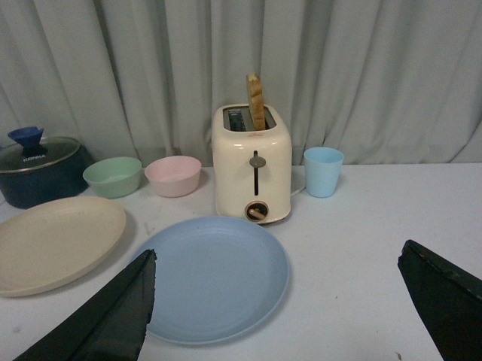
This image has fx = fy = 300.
Would the gripper have to move left or right to meet the blue plate @ (223,267)? left
How far forward, along the gripper's axis, is the blue plate @ (223,267) from the tips of the jaws? I need it in millimetres. Number only. 243
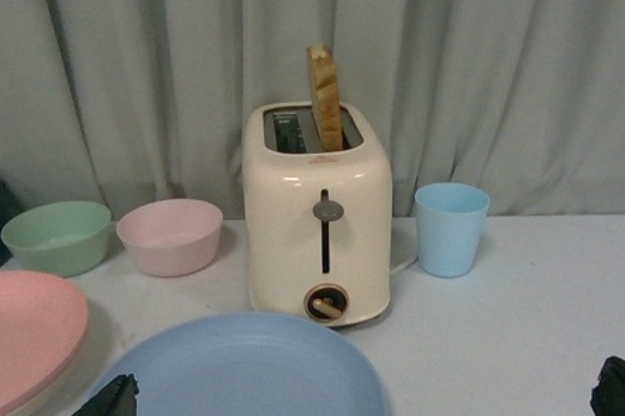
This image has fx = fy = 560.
Would the gripper have to move left or right to meet the blue plate @ (263,408)? left
How far forward, along the gripper's axis, is the blue plate @ (263,408) from the tips of the jaws? I need it in millimetres. Number only. 244
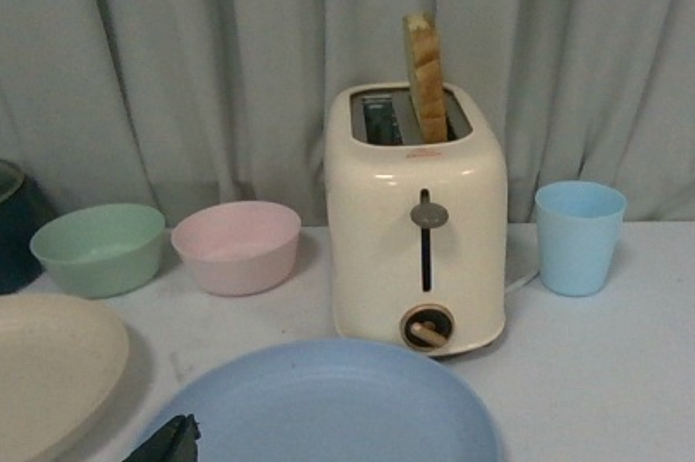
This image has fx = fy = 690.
Would the gripper have to move left or right to meet the blue plate @ (351,455)? left
How far forward, along the gripper's axis, is the blue plate @ (351,455) from the tips of the jaws? I need it in millimetres. Number only. 243
